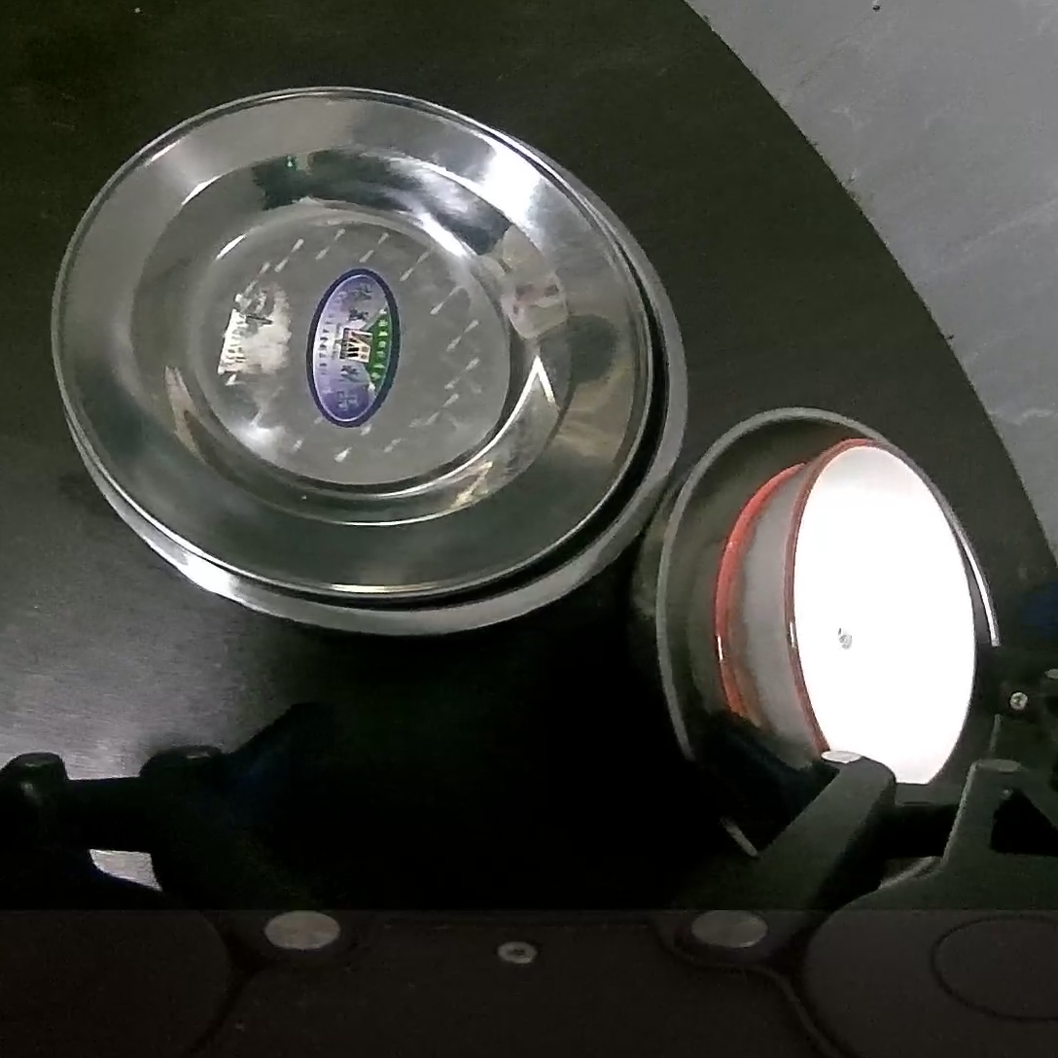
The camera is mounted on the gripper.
[request] I'd like to know the width of the oval blue sticker near (x=354, y=348).
[reply] about 2.5 centimetres
